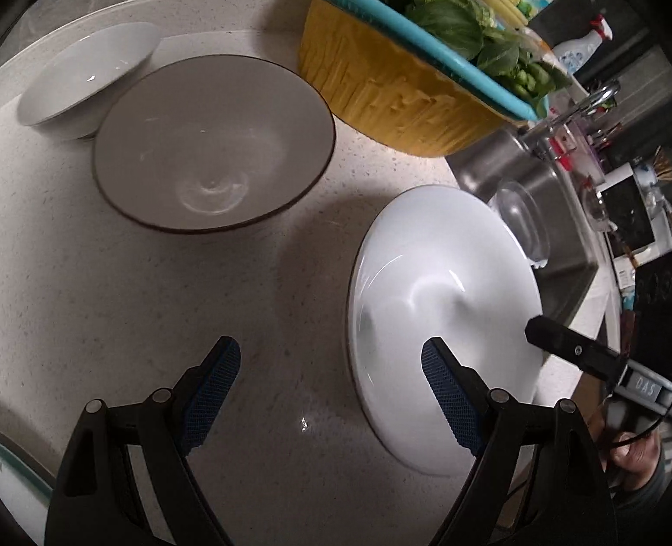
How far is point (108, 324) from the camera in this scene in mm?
121

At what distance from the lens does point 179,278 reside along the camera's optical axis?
14.5cm

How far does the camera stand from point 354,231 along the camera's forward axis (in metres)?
0.202

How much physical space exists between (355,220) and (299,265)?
0.199 feet

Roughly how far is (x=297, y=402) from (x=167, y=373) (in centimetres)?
8.4

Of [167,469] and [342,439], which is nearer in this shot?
[167,469]

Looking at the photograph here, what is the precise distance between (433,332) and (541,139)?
27.80 inches

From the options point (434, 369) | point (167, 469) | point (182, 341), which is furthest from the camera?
point (182, 341)

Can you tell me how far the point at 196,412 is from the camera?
68 mm

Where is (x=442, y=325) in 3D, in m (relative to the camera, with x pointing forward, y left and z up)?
(0.206, -0.087, -0.043)

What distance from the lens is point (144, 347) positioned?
0.127 meters

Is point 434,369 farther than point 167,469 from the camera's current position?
Yes

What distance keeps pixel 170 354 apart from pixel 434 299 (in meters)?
0.194

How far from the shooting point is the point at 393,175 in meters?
0.239

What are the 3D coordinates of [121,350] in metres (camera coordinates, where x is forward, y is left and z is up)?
(0.120, 0.132, -0.047)

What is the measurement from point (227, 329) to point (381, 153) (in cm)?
20.7

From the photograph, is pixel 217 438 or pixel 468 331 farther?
pixel 468 331

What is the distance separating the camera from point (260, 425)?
14.2cm

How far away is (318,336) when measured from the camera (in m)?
0.171

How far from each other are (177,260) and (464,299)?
8.74 inches

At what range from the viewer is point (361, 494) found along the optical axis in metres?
0.151

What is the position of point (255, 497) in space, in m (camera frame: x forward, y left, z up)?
(0.124, 0.053, -0.148)

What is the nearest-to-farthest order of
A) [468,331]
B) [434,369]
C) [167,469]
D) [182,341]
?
[167,469] < [434,369] < [182,341] < [468,331]
